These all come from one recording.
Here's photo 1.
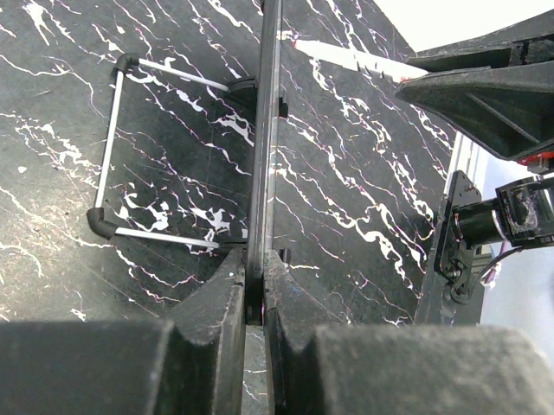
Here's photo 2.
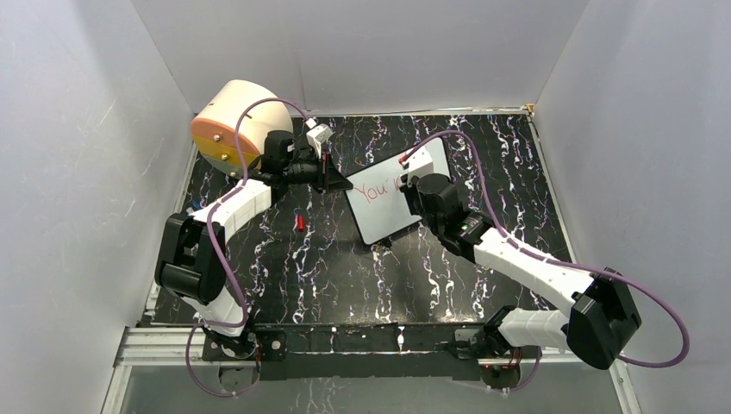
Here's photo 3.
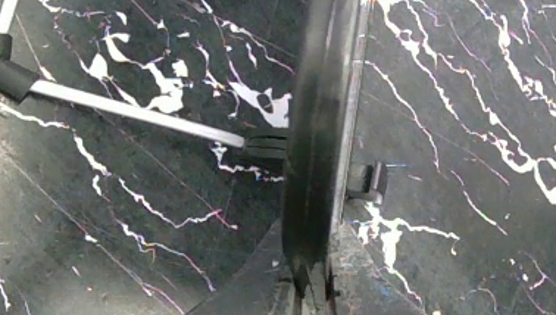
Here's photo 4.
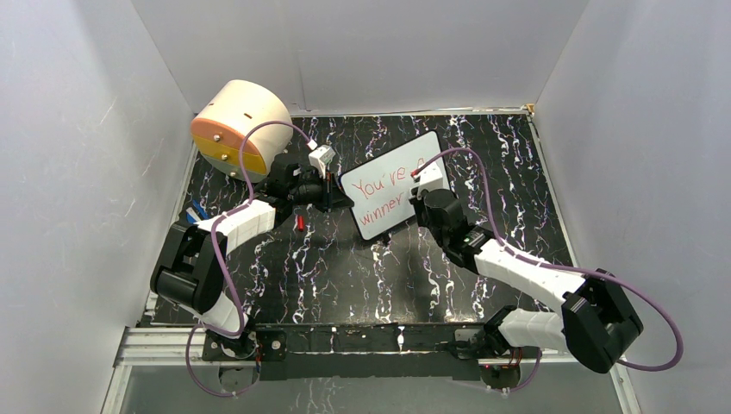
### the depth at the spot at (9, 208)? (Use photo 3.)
About 0.228 m.

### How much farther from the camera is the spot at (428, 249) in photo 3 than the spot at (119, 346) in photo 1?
0.291 m.

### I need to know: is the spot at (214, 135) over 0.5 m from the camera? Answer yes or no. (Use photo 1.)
No.

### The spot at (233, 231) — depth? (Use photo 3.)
About 0.269 m.

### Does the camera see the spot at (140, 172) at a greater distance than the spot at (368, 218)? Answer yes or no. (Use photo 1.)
No.

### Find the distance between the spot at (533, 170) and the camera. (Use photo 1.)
About 0.220 m.

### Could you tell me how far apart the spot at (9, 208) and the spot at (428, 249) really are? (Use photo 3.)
About 0.197 m.

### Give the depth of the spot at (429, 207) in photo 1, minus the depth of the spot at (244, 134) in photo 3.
0.264 m.

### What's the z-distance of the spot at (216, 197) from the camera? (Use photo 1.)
About 0.336 m.

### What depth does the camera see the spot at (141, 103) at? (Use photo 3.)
About 0.259 m.

